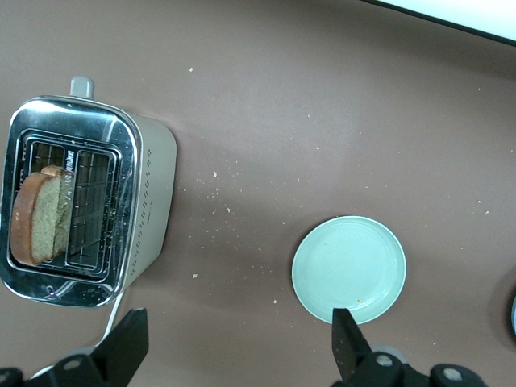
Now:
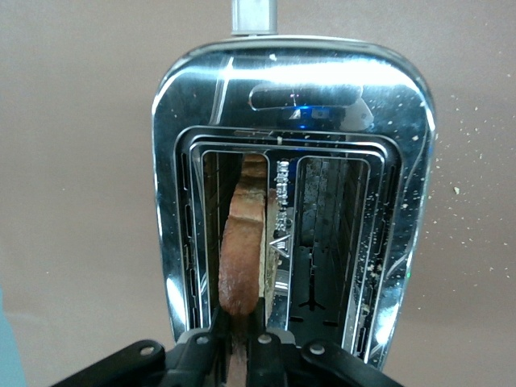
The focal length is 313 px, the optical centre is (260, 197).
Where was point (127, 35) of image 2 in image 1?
[32, 87]
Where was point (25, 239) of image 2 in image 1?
out of view
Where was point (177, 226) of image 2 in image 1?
[12, 178]
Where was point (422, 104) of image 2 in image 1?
[128, 133]
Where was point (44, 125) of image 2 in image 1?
out of view
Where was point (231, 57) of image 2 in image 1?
[52, 103]
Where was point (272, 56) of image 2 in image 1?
[69, 105]
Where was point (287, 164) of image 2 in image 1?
[73, 152]
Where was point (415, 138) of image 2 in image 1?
[126, 147]
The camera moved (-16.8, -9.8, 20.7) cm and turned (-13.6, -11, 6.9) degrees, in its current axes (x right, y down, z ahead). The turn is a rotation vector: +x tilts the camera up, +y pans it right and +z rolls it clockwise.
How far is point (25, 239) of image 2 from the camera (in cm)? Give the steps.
Match in image 1: out of view, so can't triangulate
Estimated depth: about 44.2 cm
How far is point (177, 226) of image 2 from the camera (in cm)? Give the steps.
Match in image 1: (12, 178)
Lens distortion: small
Without the rotation = (12, 178) rotated by (13.6, 11, -6.9) degrees = (88, 132)
Parallax in y = 132 - 226 = -94 px
Pixels from centre = 132 - 197 = -65 px
Depth = (focal length * move down - pixels from centre * move ahead) / parallax = (313 * (-9.8) - (-65) * 20.7) / (-94) = (-3067.4 - (-1345.5)) / (-94) = -1721.9 / (-94) = 18.3 cm
